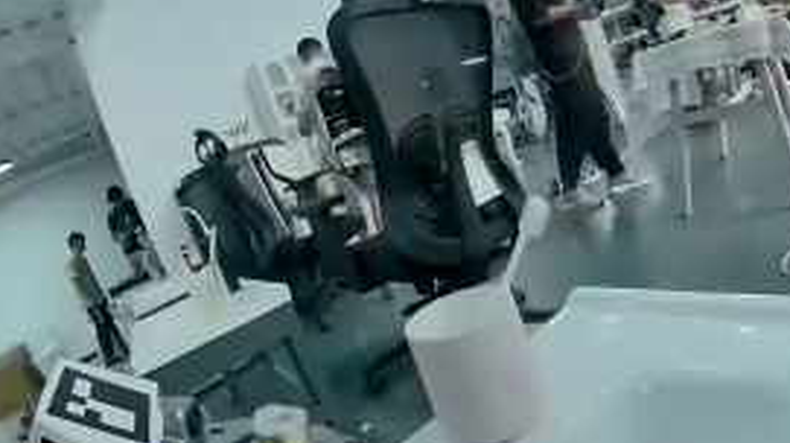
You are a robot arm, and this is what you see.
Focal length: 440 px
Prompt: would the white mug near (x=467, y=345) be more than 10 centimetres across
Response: no

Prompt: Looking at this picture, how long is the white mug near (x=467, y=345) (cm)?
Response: 11.2 centimetres

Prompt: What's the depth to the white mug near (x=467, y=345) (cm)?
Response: 28.0 centimetres

